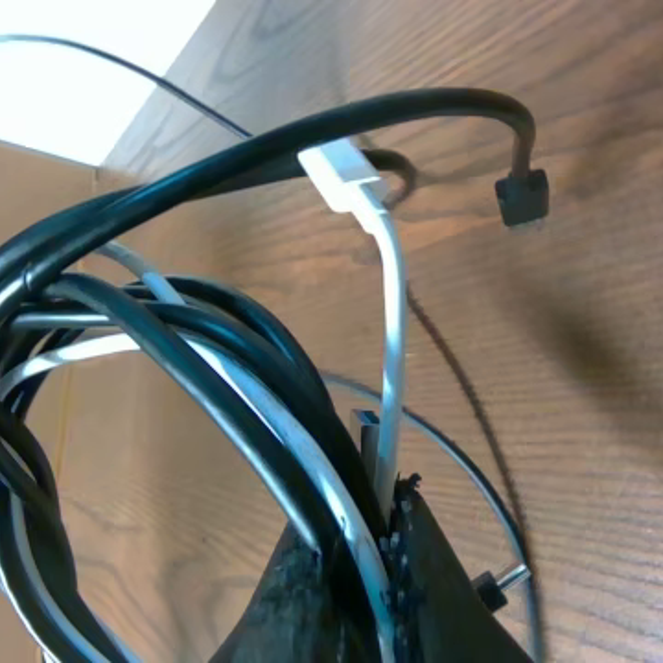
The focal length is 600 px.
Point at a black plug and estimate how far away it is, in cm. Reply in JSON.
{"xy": [523, 192], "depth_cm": 23.7}
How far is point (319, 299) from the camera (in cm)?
36.0
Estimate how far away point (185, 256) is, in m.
0.57
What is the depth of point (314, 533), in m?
0.08
